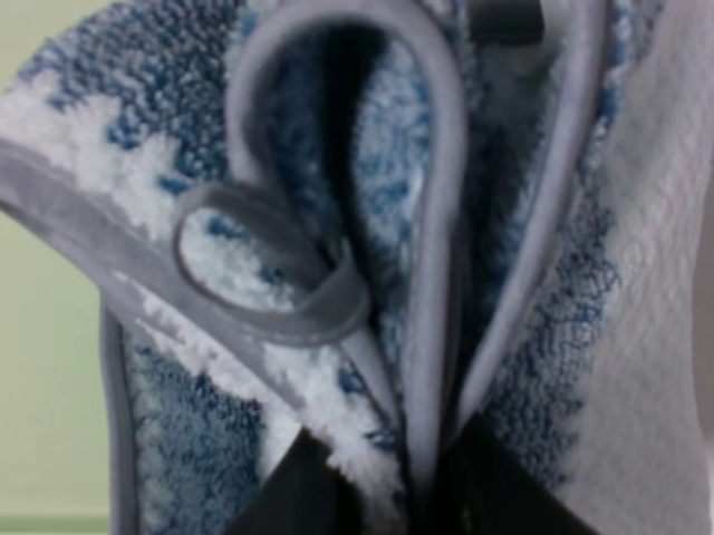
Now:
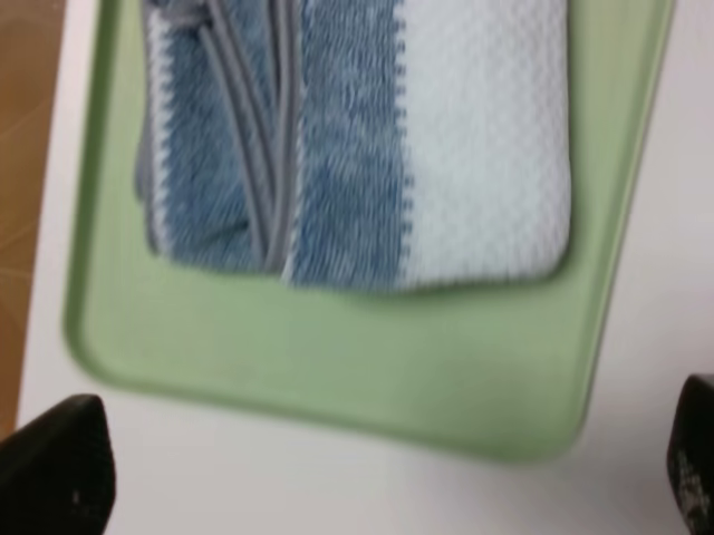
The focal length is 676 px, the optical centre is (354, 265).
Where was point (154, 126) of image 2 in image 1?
out of view
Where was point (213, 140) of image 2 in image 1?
out of view
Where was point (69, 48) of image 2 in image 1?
out of view
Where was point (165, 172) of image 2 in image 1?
out of view
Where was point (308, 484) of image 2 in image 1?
out of view
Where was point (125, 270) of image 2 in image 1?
out of view
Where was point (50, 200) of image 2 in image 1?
out of view
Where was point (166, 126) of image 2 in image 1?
out of view
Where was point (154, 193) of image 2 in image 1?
out of view
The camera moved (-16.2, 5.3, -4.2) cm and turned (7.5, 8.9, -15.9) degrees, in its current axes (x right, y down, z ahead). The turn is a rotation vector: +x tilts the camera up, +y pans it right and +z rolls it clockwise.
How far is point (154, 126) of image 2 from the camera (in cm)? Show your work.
Same point in image 1: out of view, so can't triangulate
Depth by eye ≈ 29.2 cm
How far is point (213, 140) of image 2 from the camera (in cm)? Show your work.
Same point in image 1: out of view, so can't triangulate
Depth by eye ≈ 29.3 cm
